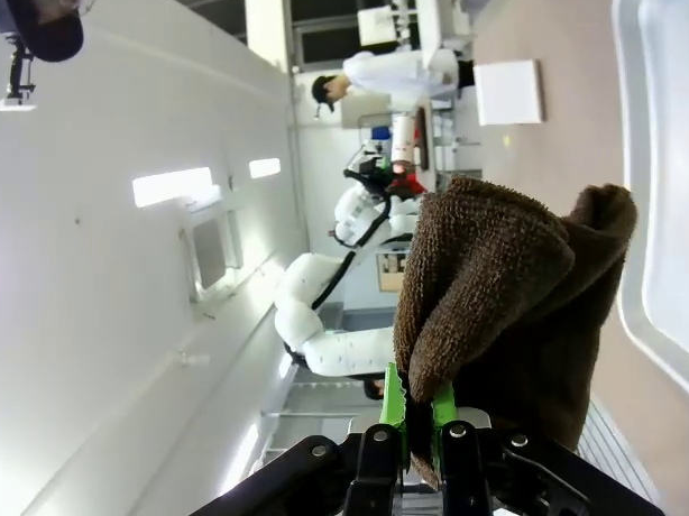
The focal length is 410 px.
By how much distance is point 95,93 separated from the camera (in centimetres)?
183.7

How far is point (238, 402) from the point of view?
11.449ft

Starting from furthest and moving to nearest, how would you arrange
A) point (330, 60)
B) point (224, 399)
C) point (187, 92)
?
point (330, 60)
point (224, 399)
point (187, 92)

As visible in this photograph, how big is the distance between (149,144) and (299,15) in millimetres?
4632

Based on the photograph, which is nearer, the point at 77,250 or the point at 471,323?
the point at 471,323

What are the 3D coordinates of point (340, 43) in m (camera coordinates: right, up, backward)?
(-0.051, 3.469, -6.002)

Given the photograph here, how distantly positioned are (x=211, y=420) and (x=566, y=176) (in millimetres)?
3122

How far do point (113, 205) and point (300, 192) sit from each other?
166.09 inches

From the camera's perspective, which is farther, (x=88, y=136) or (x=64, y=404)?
(x=88, y=136)

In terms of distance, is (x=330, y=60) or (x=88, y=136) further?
(x=330, y=60)

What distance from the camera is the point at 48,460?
1328 millimetres

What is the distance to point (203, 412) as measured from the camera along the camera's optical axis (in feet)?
9.331

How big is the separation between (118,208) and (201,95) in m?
1.474

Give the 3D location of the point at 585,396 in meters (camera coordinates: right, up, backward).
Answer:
(0.097, -0.055, -0.139)

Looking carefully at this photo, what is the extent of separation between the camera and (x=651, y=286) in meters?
0.327

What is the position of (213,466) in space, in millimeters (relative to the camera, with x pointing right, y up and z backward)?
(-1044, -1664, -2875)

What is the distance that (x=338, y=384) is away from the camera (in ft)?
15.943

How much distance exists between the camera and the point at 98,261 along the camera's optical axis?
188.7 centimetres

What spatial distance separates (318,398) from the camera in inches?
180.78

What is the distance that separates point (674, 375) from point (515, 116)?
0.479 meters

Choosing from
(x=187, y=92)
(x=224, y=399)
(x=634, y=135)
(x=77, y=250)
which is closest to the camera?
(x=634, y=135)

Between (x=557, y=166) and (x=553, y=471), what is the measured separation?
1.920 ft

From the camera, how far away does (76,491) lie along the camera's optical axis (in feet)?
4.725
